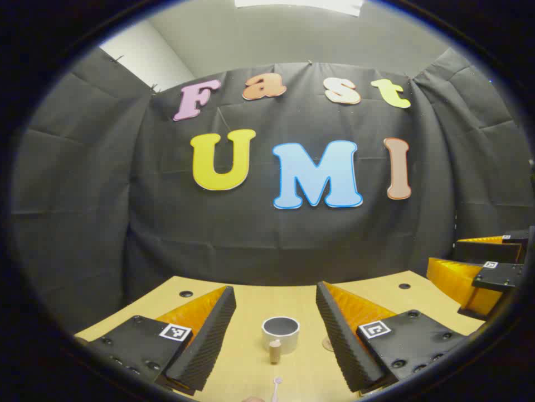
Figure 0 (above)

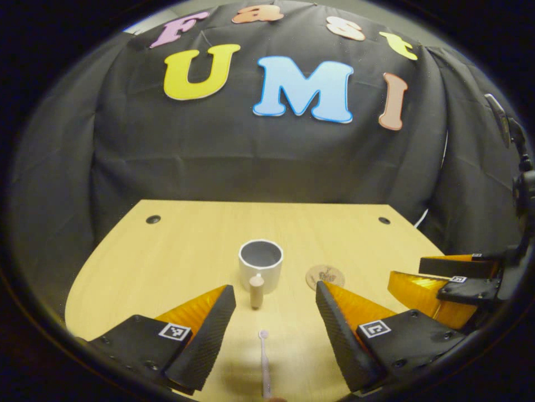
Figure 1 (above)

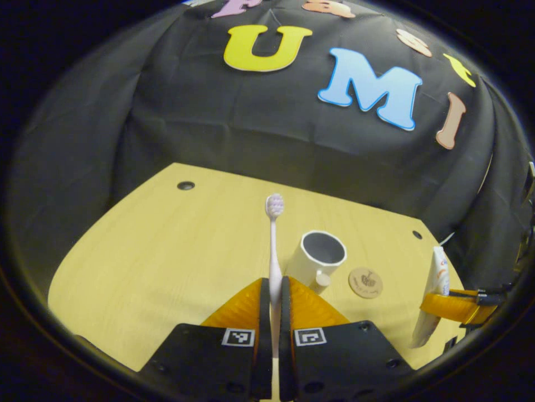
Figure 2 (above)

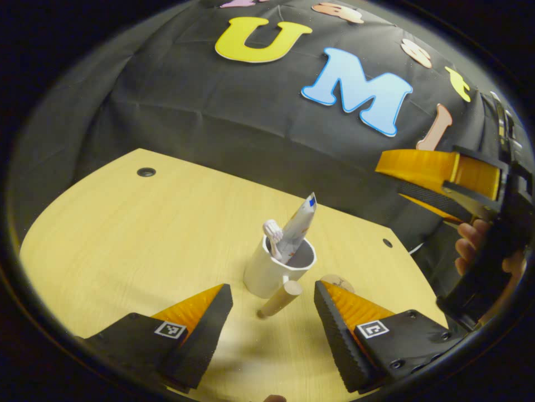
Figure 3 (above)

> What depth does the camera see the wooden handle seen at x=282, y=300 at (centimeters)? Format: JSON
{"result_cm": 17.4}
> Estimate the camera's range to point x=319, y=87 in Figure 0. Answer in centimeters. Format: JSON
{"result_cm": 69.2}
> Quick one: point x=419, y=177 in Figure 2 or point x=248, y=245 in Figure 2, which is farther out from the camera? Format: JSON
{"result": "point x=419, y=177 in Figure 2"}
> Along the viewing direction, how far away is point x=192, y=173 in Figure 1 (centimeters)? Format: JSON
{"result_cm": 67.6}
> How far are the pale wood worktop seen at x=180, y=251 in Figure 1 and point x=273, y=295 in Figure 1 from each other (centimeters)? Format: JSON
{"result_cm": 21.2}
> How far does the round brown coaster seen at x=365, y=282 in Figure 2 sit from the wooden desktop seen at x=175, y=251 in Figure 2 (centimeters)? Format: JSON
{"result_cm": 41.8}
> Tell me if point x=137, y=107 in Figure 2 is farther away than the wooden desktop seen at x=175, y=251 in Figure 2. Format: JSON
{"result": true}
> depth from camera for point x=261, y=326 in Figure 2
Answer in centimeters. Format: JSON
{"result_cm": 7.0}
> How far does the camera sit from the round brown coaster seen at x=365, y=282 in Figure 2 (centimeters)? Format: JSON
{"result_cm": 32.0}
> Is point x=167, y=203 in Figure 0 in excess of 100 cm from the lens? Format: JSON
{"result": false}
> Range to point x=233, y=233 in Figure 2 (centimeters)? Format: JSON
{"result_cm": 40.2}
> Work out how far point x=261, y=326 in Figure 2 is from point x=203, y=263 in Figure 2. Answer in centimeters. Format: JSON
{"result_cm": 27.2}
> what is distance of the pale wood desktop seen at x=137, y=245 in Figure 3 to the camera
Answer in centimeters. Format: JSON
{"result_cm": 23.6}
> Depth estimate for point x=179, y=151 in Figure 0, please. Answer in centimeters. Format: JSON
{"result_cm": 73.6}
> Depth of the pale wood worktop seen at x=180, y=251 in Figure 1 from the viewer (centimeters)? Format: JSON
{"result_cm": 32.8}
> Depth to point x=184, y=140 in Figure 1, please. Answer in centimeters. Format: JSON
{"result_cm": 61.5}
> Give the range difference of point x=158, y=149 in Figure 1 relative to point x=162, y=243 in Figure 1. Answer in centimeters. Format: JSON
{"result_cm": 27.8}
